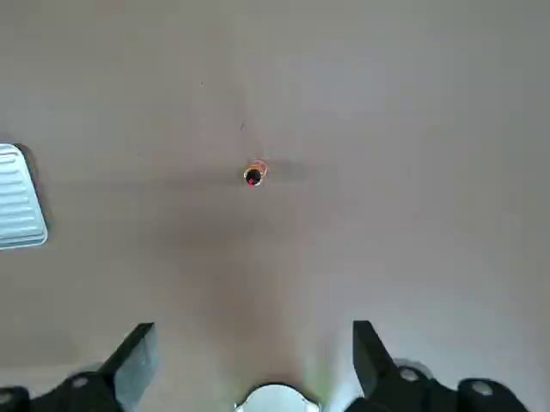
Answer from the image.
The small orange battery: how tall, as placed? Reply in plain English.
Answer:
Its top is 8.6 cm up.
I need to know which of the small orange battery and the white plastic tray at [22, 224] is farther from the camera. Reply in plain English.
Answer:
The white plastic tray is further away.
